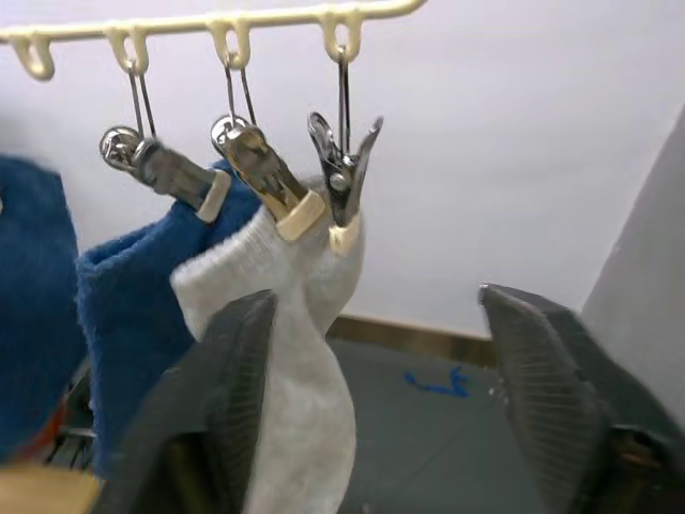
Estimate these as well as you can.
Quick check: how far is the surface at (244, 187) from the surface at (270, 251)? -> About 3.3 cm.
Where in the image do you see a clip, and how far from the camera (in cm)? -> (343, 176), 16.2 cm
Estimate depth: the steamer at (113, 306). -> The camera can't see the steamer from here.
Measure the surface at (192, 301) to the surface at (90, 297), straight line. -> About 3.9 cm.
